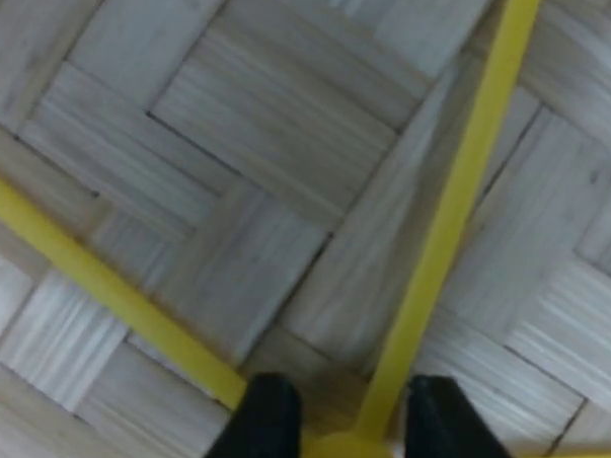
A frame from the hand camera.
Prompt: From the camera, how far is the spot at (247,116)?
1: 0.222 meters
2: 0.367 meters
3: 0.082 meters
4: 0.135 meters
Response: 4

Prompt: Find the depth of the lid @ (246,96).
1: 0.134 meters
2: 0.572 meters
3: 0.065 meters
4: 0.277 meters
Response: 1

Prompt: Report the depth value at the spot at (481,395).
1: 0.041 meters
2: 0.134 meters
3: 0.074 meters
4: 0.243 meters
Response: 2

